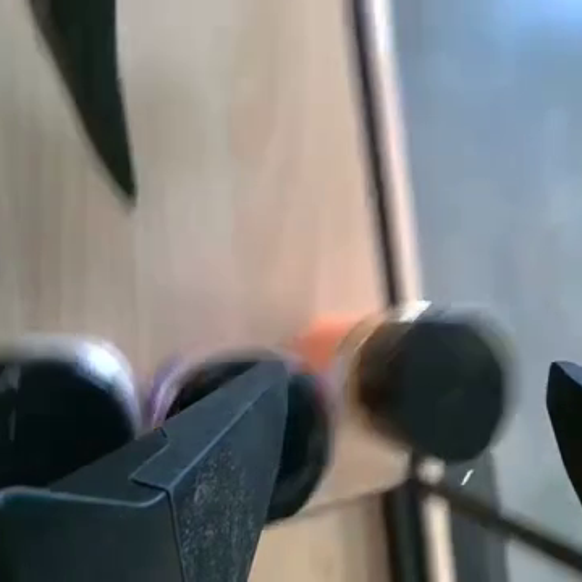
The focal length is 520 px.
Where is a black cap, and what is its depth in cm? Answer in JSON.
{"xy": [430, 371], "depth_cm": 14.6}
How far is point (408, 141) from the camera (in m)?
1.289
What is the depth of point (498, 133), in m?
1.413
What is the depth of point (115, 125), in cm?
14.0
